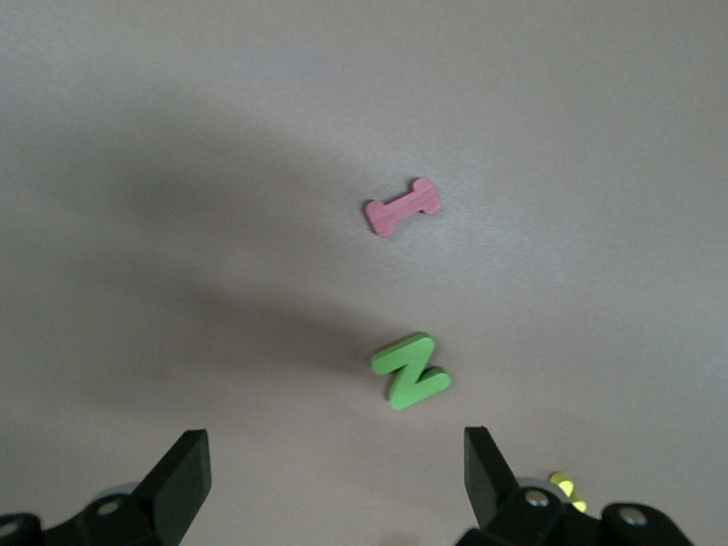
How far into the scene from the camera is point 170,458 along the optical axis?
0.13 m

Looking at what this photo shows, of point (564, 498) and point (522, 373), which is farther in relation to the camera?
point (522, 373)

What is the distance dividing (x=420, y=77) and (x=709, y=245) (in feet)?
0.56

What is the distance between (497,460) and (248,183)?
14.9 cm

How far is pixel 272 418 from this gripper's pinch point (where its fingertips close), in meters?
0.07

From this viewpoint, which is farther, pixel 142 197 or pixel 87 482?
pixel 87 482

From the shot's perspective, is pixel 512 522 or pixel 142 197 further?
pixel 142 197

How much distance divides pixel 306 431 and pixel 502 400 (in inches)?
4.01

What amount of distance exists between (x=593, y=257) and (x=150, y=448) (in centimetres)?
23.9

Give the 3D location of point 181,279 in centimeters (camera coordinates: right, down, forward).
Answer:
(-8.5, 0.2, 20.2)

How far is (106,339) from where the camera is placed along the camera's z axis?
20.3cm

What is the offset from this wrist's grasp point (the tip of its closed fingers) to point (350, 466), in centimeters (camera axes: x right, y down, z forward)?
(0.3, 4.0, 6.3)

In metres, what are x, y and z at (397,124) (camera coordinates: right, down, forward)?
(0.014, -0.068, 0.199)

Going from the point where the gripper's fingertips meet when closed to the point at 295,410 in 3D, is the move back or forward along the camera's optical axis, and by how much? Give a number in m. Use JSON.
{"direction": "forward", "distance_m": 0.055}

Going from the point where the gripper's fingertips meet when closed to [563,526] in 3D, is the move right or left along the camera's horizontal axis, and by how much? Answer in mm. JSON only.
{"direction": "right", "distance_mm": 55}

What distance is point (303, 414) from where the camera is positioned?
21.9 cm

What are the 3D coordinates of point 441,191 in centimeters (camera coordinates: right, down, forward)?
(3.5, -3.9, 20.6)

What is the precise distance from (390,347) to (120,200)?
0.14 meters

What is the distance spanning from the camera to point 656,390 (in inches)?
9.26

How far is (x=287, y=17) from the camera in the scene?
0.19m

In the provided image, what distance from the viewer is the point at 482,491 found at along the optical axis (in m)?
0.12

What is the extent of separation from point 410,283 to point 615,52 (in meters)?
0.14

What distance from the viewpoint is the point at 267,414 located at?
0.22 metres

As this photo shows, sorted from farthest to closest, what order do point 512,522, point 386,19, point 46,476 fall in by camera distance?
point 46,476
point 386,19
point 512,522

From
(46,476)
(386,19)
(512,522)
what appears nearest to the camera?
(512,522)

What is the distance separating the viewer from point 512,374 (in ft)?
0.74

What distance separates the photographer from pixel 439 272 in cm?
21.3
